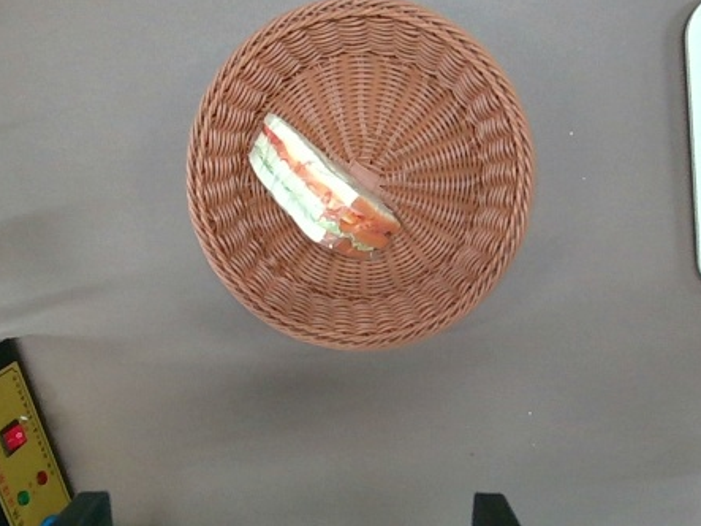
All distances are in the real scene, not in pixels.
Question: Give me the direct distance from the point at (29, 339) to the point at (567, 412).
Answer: ~55.1 centimeters

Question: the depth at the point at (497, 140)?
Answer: ~53.2 centimeters

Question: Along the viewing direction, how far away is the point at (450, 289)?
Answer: ~55.7 centimeters

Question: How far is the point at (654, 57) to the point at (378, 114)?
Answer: ~24.6 centimeters

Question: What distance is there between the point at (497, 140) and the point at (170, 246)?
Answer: ~31.8 centimeters

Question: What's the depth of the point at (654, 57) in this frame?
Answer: ~55.1 centimeters

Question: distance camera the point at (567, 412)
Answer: ~61.5 centimeters

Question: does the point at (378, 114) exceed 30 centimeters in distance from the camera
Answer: Yes

